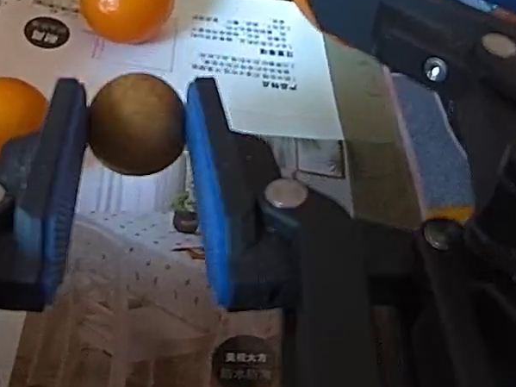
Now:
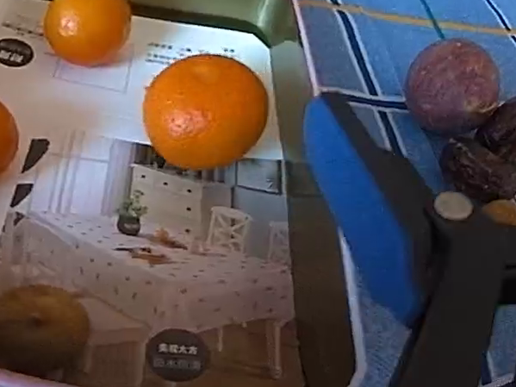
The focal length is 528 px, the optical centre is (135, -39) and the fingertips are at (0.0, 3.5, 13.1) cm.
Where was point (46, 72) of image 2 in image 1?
[84, 53]
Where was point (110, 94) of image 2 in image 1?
[156, 74]
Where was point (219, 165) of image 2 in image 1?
[278, 148]
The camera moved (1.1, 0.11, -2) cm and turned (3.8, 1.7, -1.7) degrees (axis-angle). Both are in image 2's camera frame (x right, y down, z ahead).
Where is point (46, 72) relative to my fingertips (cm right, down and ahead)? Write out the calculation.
Match in image 1: (84, 53)
Lens distortion: too large to triangulate
Depth ≈ 22.4 cm
Right of the camera ≈ -3.9 cm
Down from the camera ≈ 4.8 cm
Offset = (right, down, depth) - fingertips = (-3.9, 4.8, 22.4) - (0.0, 3.5, 13.1) = (-3.9, 1.3, 9.3) cm
Between the fingers? no
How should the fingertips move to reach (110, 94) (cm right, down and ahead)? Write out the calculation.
Match in image 1: (156, 74)
Lens distortion: small
With the camera's turn undone = (156, 74) rotated by (-3.8, -1.7, 1.7) degrees = (137, 111)
Parallax in x = 137 - 110 = 27 px
Pixels from centre = 137 - 135 = 2 px
Depth = (focal length × move right - pixels from centre × move ahead) / parallax = (528 × 1.1 - 2 × (-2)) / 27 = (580.8 - (-4)) / 27 = 584.8 / 27 = 21.7 cm
Right of the camera = (x - centre x) × depth / focal length = (110 - 135) × 21.7 / 528 = -1.0 cm
Down from the camera = (y - centre y) × depth / focal length = (94 - (-39)) × 21.7 / 528 = 5.5 cm
Offset = (right, down, depth) - fingertips = (-1.0, 5.5, 21.7) - (0.0, 3.5, 13.1) = (-1.0, 2.0, 8.6) cm
Between the fingers? no
